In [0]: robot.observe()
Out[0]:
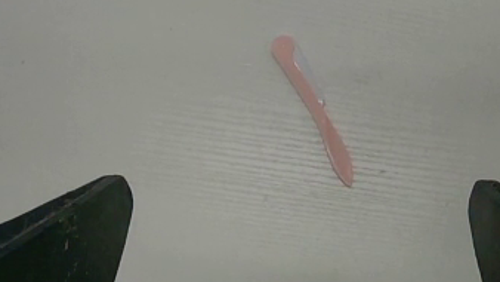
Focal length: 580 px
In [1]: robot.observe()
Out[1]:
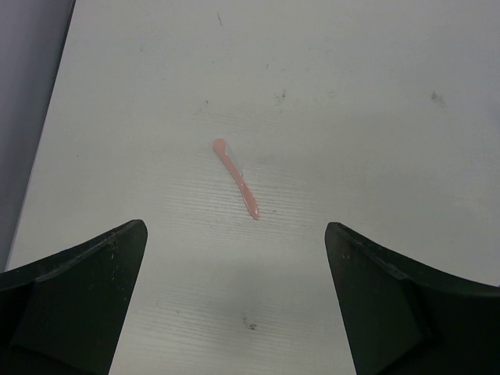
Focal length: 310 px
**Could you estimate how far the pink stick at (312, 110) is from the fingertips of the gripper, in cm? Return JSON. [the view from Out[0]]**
{"value_cm": 22.0}

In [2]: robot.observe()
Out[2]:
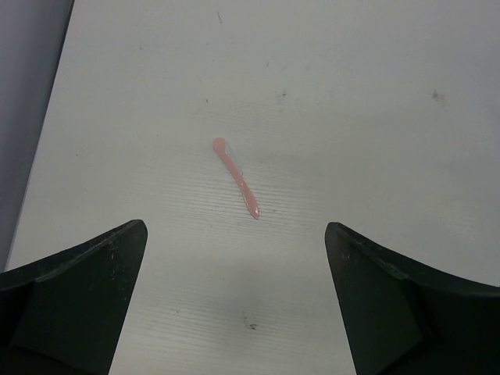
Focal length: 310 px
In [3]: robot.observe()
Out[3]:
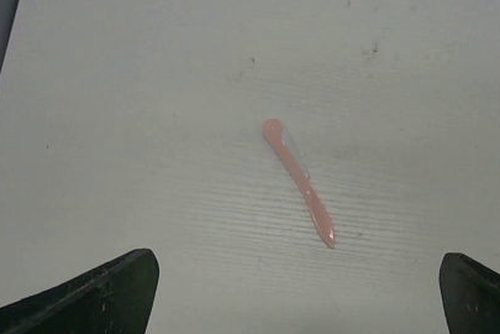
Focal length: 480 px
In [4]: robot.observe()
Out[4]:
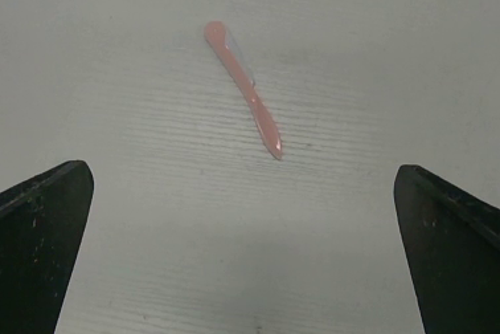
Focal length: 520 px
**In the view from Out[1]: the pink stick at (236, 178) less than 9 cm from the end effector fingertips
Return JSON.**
{"value": false}

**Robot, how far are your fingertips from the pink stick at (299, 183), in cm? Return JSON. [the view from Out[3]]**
{"value_cm": 21.0}

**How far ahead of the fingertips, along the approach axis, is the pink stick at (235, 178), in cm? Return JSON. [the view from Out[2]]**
{"value_cm": 15.7}

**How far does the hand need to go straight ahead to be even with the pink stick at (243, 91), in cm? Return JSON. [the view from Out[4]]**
{"value_cm": 15.8}

